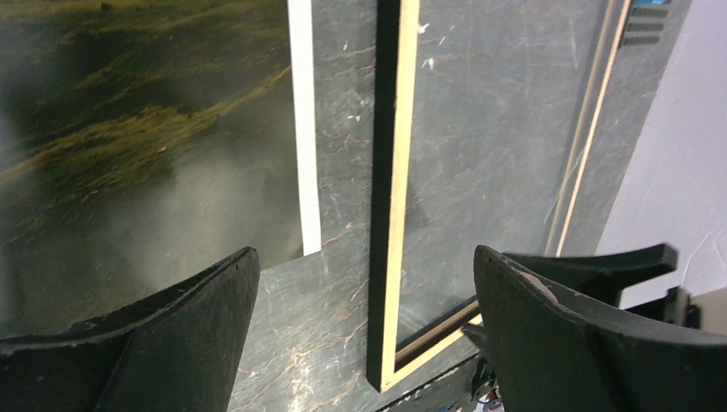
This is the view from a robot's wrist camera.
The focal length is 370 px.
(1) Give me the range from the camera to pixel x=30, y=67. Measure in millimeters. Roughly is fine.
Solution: 132 mm
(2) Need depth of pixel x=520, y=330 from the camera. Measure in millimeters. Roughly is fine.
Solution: 101 mm
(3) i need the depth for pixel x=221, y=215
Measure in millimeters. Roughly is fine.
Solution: 196 mm
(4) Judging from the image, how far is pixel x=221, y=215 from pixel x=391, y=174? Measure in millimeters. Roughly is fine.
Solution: 112 mm
